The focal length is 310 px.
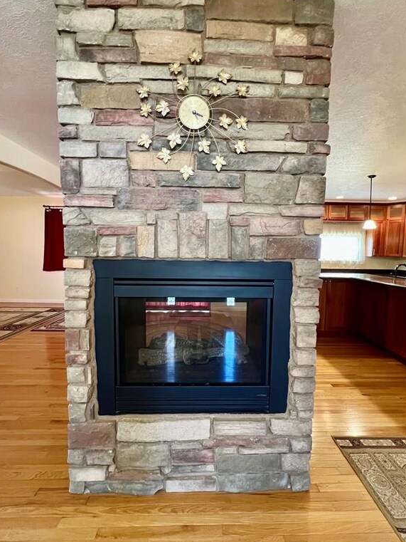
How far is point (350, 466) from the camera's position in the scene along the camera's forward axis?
178 centimetres

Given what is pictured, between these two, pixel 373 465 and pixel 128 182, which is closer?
pixel 128 182

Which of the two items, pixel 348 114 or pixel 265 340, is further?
pixel 348 114

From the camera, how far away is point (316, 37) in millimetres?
1430

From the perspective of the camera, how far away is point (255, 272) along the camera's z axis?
1.54 metres

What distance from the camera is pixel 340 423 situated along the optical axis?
2222 mm

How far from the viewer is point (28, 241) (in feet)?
21.9

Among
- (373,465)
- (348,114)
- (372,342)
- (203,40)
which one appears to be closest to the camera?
(203,40)

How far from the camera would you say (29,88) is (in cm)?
224

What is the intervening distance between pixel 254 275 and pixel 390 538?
132 cm

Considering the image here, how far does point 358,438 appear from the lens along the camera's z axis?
2037 mm

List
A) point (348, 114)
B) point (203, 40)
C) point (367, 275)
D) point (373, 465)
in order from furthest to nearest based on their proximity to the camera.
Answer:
point (367, 275)
point (348, 114)
point (373, 465)
point (203, 40)

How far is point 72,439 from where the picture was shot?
1533 mm

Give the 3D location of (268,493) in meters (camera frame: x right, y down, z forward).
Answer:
(0.34, 1.15, 1.57)

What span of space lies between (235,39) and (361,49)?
0.79 m

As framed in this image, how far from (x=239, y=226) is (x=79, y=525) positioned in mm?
1557

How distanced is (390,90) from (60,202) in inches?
245

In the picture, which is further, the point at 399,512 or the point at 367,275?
the point at 367,275

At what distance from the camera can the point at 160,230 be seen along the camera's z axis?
148 cm

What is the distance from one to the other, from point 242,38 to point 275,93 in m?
0.29

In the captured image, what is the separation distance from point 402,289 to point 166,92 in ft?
11.1

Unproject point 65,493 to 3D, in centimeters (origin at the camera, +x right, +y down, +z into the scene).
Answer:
(-70, 114, 158)

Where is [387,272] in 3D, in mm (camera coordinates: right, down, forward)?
(3791, 33, 6209)
